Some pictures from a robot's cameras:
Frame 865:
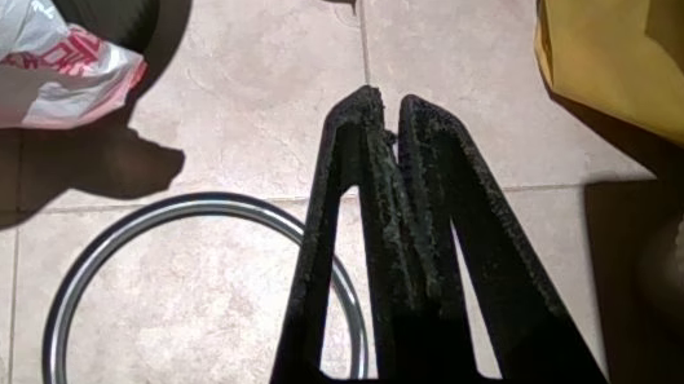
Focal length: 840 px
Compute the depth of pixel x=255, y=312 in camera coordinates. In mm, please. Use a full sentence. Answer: Pixel x=255, y=312 has a depth from the camera of 687mm.
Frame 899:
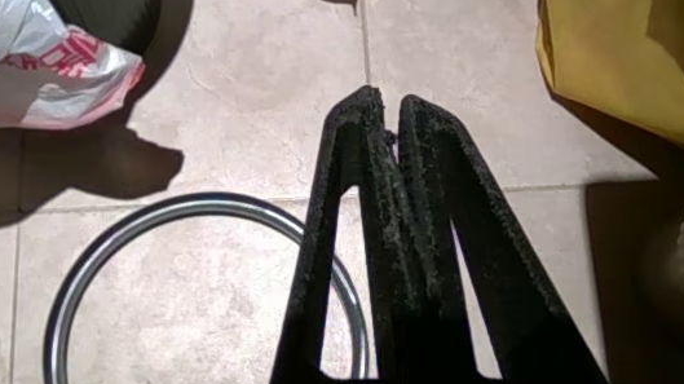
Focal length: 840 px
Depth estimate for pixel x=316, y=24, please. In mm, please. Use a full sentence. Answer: Pixel x=316, y=24 is at a depth of 755mm.
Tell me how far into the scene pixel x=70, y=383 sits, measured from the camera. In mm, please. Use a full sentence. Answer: The estimated depth of pixel x=70, y=383 from the camera is 660mm.
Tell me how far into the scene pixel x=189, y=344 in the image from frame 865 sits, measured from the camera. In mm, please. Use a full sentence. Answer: The picture puts pixel x=189, y=344 in the image from frame 865 at a depth of 675mm.
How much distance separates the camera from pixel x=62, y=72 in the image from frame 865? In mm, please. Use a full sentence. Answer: The z-distance from the camera to pixel x=62, y=72 in the image from frame 865 is 498mm.
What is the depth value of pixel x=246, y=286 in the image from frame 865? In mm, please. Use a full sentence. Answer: By my estimate, pixel x=246, y=286 in the image from frame 865 is 692mm from the camera.
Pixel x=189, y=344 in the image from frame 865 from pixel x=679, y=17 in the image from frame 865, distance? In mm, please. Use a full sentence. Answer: Going straight from pixel x=189, y=344 in the image from frame 865 to pixel x=679, y=17 in the image from frame 865 covers 454mm.
